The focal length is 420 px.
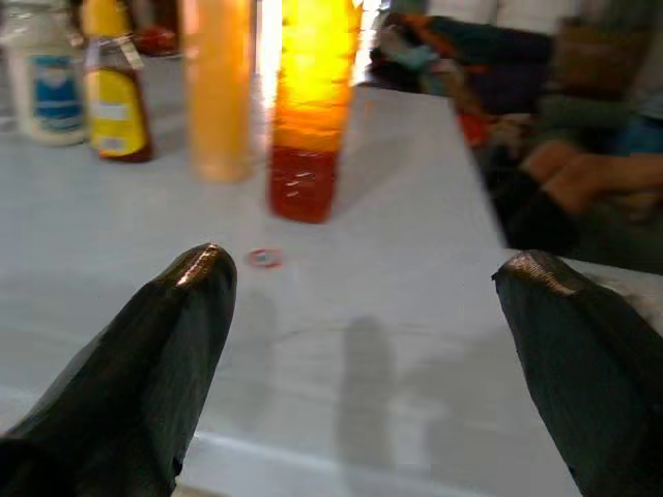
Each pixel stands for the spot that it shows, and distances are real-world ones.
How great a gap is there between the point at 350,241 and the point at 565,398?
24.0 cm

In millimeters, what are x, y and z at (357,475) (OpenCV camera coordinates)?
(9, 89, 161)

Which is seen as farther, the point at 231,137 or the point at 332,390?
the point at 231,137

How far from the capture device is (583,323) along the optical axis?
7.0 cm

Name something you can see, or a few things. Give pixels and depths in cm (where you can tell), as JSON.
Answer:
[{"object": "juice bottle", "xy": [312, 104], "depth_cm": 28.4}, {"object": "small red ring", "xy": [264, 257]}]

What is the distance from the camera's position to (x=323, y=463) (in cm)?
16.4

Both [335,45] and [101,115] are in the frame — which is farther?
[101,115]

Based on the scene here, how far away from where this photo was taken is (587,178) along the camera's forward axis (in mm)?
1004

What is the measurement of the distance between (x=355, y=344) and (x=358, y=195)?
7.50 inches

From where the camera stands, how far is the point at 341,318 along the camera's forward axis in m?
0.235

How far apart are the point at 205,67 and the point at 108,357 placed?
31.2 cm

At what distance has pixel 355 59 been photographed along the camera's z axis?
27.5 cm

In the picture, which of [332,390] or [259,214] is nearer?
[332,390]

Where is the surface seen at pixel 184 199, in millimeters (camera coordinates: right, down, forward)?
(-119, -36, 337)

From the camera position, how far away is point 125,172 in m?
0.366

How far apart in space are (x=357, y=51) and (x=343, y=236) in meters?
0.128

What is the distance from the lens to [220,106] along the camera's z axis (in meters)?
0.338

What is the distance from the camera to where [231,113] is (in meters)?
0.344
